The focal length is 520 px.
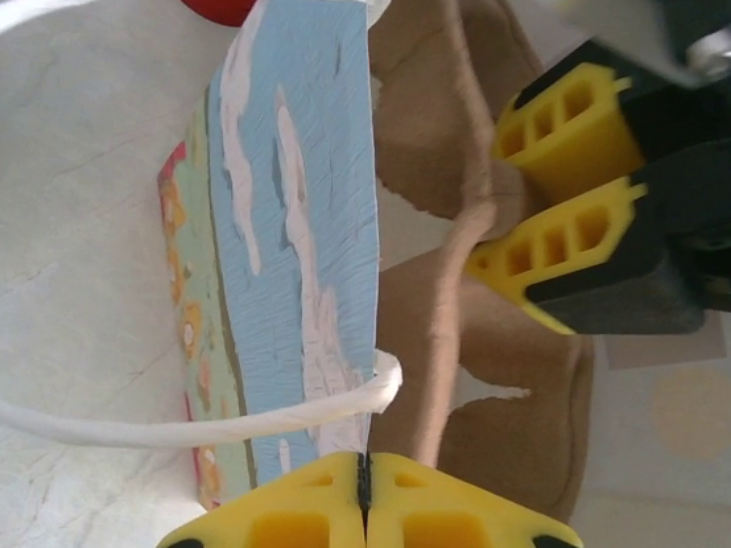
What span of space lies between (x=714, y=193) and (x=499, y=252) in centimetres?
5.8

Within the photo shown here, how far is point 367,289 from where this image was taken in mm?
98

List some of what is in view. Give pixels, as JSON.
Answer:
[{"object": "white handle", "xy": [145, 423]}, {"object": "brown cardboard cup carrier", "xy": [500, 404]}]

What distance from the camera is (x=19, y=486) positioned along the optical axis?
0.861ft

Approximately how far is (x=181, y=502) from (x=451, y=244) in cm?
26.0

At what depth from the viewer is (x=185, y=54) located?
1.204ft

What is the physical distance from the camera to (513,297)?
5.70 inches

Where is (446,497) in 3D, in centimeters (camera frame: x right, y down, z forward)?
(1.1, 3.1, 7.2)

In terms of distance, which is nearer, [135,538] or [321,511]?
[321,511]

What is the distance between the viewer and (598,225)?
0.424ft

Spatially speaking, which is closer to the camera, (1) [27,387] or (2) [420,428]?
(2) [420,428]

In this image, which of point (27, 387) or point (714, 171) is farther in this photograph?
point (27, 387)

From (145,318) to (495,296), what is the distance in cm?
23.0

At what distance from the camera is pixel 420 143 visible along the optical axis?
0.16 m

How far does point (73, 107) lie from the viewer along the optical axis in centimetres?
31.9

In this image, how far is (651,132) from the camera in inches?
5.24

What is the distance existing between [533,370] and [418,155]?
0.283ft

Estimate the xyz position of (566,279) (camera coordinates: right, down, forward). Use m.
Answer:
(0.050, 0.001, 0.130)
